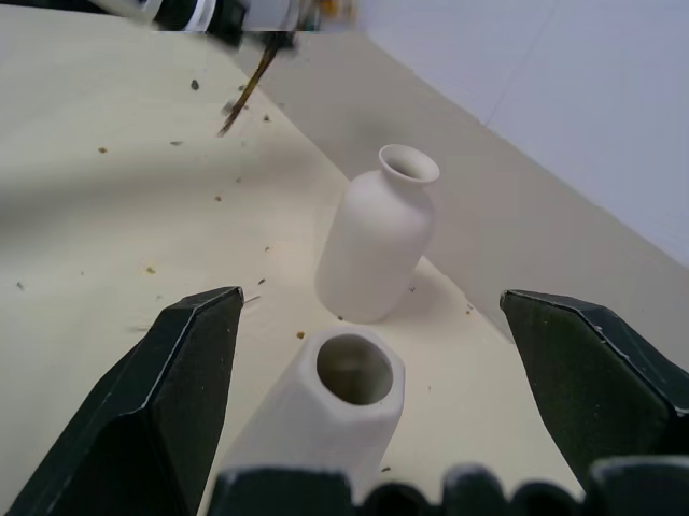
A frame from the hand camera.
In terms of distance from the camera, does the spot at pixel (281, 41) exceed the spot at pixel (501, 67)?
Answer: no
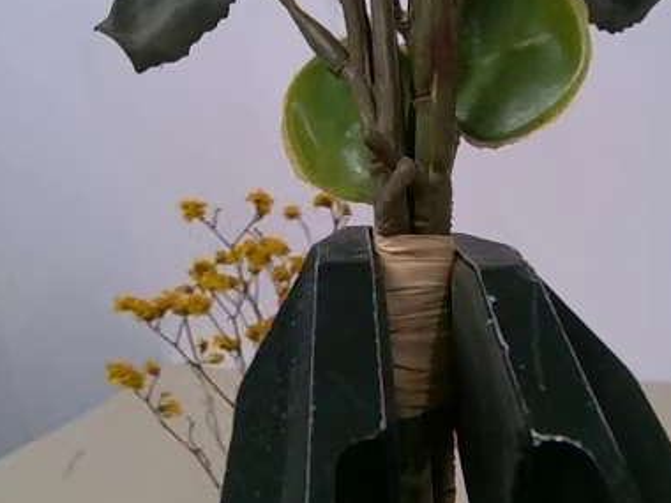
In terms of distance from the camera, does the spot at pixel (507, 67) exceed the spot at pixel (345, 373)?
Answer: yes
